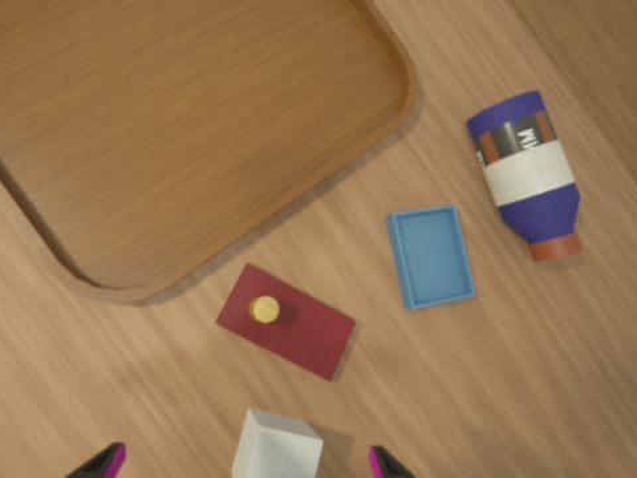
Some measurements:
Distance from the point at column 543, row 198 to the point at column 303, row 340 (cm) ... 18.2 cm
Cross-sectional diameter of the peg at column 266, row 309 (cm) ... 1.4 cm
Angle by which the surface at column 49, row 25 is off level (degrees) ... 0 degrees
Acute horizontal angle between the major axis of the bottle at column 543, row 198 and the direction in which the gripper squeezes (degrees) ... 71 degrees
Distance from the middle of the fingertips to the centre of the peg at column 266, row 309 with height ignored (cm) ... 4.8 cm
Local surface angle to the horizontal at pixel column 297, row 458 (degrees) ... 0 degrees
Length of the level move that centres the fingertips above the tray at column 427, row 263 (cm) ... 16.4 cm
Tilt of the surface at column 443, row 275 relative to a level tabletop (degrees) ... 0 degrees
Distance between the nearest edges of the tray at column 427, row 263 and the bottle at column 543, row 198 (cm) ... 3.1 cm
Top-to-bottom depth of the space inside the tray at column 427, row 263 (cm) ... 0.8 cm
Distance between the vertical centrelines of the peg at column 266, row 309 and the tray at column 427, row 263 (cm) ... 12.7 cm
